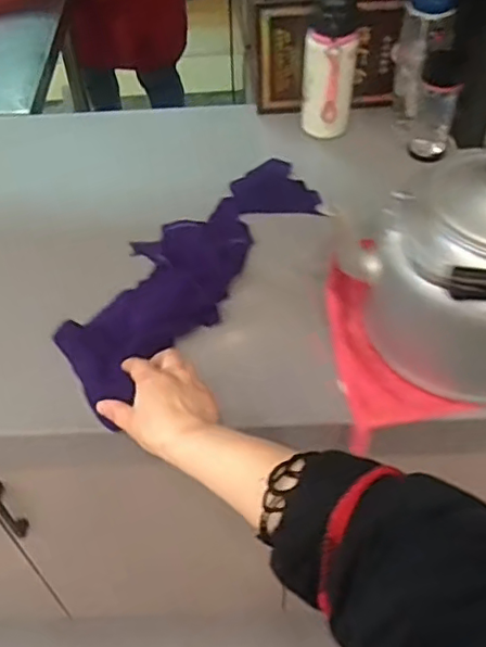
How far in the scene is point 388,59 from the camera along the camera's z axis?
3.074 feet

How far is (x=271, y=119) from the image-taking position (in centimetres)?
102.5

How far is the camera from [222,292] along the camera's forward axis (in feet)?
2.578

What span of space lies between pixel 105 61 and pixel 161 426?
155.3 centimetres

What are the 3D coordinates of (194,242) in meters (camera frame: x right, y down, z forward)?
(-0.060, -0.101, 0.797)

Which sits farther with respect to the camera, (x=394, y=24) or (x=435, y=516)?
(x=394, y=24)

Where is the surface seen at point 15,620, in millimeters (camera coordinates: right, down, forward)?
(-422, 549, 1214)

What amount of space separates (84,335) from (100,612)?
2.292 feet

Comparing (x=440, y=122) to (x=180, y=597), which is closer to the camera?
(x=440, y=122)

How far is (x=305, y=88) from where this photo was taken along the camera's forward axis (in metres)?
0.934

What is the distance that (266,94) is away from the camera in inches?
38.72

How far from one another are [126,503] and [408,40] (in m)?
0.914

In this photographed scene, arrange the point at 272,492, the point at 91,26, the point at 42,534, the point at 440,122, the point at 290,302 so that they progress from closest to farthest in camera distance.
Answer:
1. the point at 272,492
2. the point at 290,302
3. the point at 440,122
4. the point at 42,534
5. the point at 91,26

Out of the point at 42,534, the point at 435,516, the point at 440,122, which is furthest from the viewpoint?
the point at 42,534

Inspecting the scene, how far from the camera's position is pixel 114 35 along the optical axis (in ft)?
5.650

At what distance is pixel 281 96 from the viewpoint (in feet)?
3.194

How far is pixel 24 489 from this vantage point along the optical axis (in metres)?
1.196

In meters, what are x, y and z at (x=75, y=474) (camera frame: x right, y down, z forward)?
(-0.312, 0.281, 1.208)

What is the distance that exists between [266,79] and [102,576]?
918mm

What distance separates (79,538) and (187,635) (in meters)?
0.260

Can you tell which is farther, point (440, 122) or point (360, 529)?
point (440, 122)

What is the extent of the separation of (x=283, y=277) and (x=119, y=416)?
30.8 cm

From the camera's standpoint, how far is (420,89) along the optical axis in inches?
34.77
